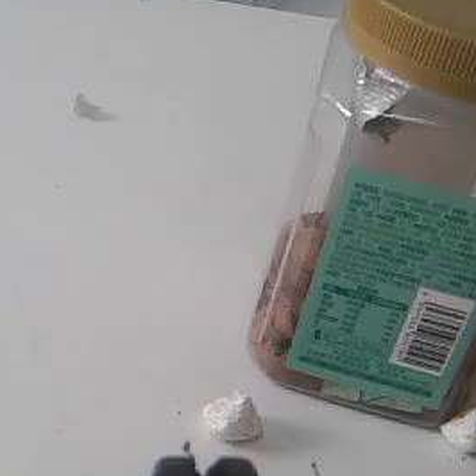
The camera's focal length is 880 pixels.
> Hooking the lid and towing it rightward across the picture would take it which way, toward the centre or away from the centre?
Away from the centre.
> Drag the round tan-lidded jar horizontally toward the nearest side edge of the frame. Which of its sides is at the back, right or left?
Left.
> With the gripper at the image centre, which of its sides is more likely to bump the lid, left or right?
Right.
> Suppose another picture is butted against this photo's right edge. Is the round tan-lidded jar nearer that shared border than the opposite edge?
Yes.
